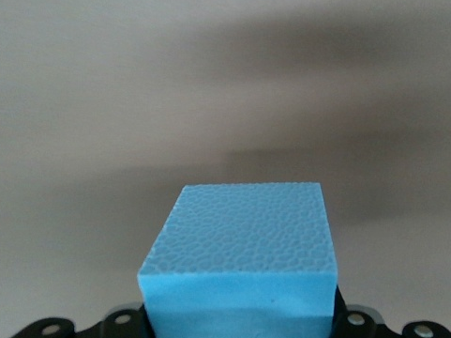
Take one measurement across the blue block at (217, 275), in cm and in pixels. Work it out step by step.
True size: about 6.1 cm
Edges: (138, 275), (337, 275)
Size in pixels = 337 - 138 = 199 px
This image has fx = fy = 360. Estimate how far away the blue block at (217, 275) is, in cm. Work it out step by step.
Distance = focal length * true size / size in pixels = 360 * 6.1 / 199 = 11.0 cm
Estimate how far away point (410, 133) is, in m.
0.22
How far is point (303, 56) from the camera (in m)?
0.20
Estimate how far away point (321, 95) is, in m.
0.21
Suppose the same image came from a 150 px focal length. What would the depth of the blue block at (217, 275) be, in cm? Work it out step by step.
Distance = focal length * true size / size in pixels = 150 * 6.1 / 199 = 4.6 cm
